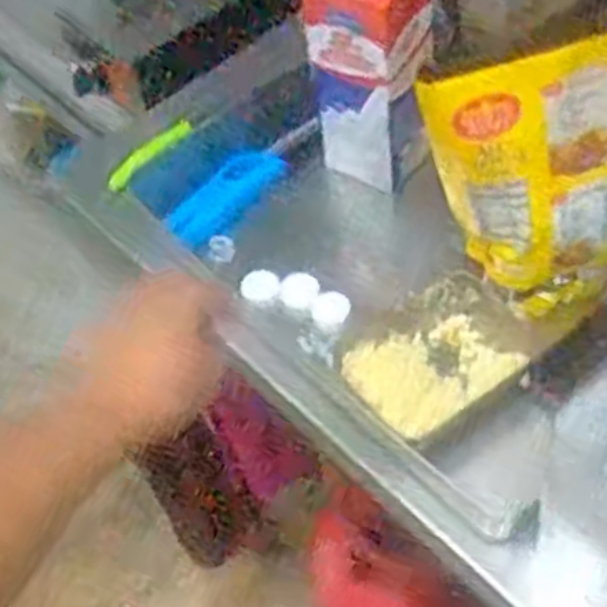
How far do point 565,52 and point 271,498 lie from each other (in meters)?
0.943

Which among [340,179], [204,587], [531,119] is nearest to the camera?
[531,119]

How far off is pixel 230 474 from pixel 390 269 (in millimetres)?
616

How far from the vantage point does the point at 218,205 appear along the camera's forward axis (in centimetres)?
85.5

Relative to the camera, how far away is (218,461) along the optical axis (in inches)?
56.66

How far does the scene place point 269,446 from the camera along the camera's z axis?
1.431 m

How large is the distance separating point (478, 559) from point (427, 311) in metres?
0.190

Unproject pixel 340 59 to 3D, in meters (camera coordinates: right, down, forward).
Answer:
(0.029, -0.180, 0.761)

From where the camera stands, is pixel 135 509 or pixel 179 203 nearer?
pixel 179 203

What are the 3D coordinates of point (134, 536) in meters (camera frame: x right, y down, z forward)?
(-0.246, 0.338, 1.433)

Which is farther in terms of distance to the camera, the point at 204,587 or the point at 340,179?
the point at 204,587

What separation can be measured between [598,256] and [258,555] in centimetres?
84.5

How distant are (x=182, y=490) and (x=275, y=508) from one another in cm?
14.0

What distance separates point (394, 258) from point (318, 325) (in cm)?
18.2

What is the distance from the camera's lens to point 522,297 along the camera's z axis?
0.718 meters

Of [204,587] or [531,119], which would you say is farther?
[204,587]

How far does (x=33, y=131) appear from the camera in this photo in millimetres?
1585

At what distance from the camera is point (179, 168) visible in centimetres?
84.4

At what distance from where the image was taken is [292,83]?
2.886ft

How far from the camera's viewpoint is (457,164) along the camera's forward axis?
640 millimetres

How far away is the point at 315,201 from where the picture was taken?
2.934ft

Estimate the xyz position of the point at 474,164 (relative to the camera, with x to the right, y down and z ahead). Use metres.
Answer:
(0.109, -0.088, 0.640)

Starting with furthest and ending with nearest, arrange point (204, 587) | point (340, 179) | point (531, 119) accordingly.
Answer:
1. point (204, 587)
2. point (340, 179)
3. point (531, 119)
